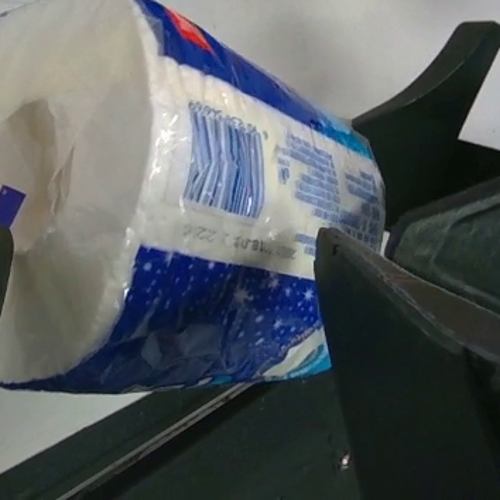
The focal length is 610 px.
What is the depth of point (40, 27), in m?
0.159
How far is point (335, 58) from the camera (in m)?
0.389
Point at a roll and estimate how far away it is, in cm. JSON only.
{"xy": [164, 174], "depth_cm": 12.5}
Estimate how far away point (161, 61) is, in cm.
13.3
